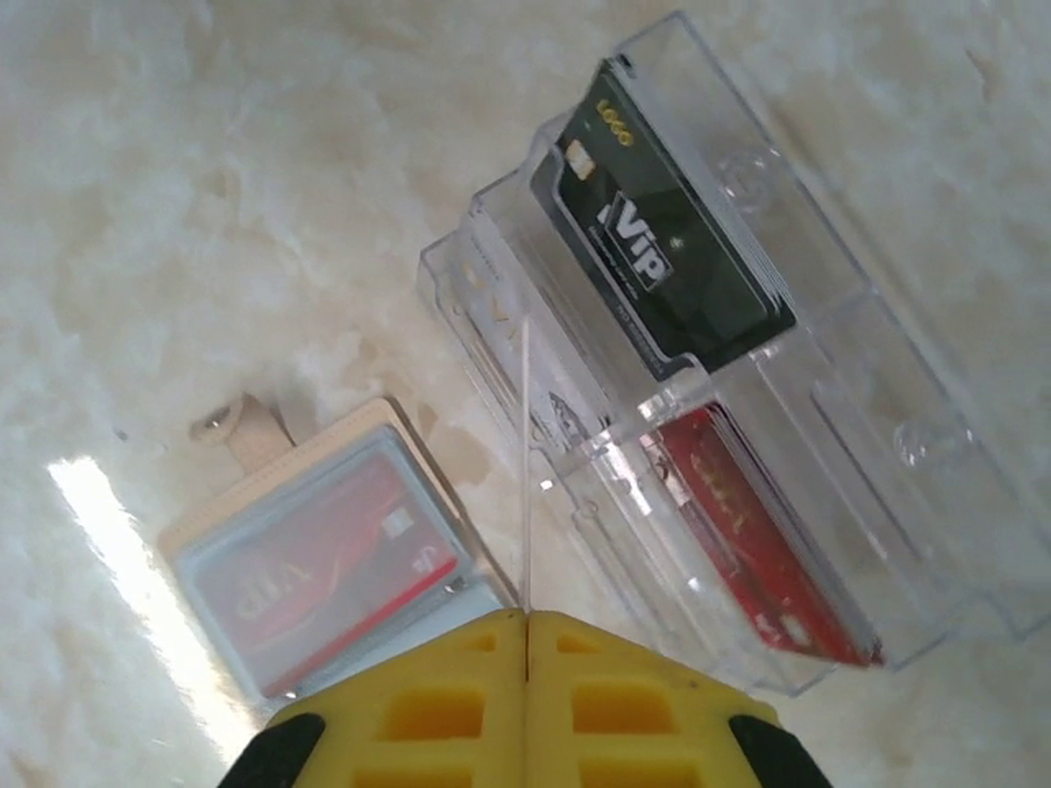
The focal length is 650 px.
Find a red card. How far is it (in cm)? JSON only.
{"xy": [793, 616], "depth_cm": 20.6}
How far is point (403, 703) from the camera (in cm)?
7.0
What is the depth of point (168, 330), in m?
0.261
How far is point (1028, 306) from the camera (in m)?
0.288
